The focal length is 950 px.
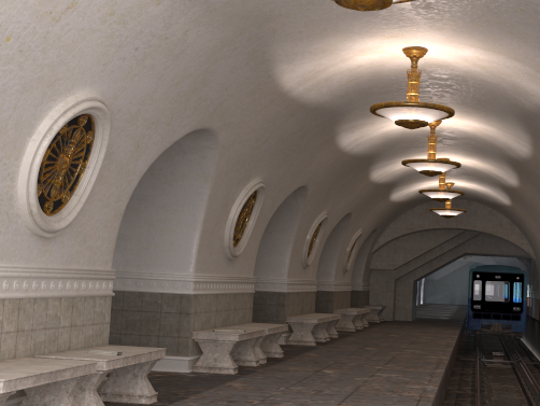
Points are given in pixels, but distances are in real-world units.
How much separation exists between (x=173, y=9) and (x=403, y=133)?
31.6ft

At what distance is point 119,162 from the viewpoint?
9137 millimetres

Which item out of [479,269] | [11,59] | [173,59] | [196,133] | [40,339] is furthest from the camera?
[479,269]

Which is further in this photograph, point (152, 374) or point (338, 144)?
point (338, 144)

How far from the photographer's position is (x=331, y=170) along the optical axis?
1738cm

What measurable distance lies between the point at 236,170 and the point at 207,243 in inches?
40.4

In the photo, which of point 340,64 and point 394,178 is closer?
point 340,64

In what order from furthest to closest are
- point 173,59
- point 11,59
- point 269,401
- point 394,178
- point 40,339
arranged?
point 394,178, point 269,401, point 173,59, point 40,339, point 11,59

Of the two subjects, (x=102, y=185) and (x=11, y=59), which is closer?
(x=11, y=59)

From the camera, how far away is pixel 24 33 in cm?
663

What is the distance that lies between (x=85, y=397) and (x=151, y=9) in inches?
125

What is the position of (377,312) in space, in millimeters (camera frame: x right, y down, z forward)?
(3379, 3469, 29970)

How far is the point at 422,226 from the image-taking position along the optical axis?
30.0 m

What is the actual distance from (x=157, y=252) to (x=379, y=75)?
3.66 m

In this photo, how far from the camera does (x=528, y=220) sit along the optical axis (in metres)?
24.6

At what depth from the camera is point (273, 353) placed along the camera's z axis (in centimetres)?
1495

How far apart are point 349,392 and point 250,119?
347 centimetres

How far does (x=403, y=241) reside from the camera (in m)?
31.0

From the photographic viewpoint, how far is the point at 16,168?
7395 millimetres

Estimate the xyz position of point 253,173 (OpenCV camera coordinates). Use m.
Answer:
(-0.22, -0.40, 13.40)

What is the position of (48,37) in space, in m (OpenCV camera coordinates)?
(-1.53, -1.16, 6.89)

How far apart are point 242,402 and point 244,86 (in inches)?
135

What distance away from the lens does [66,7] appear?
6.80m
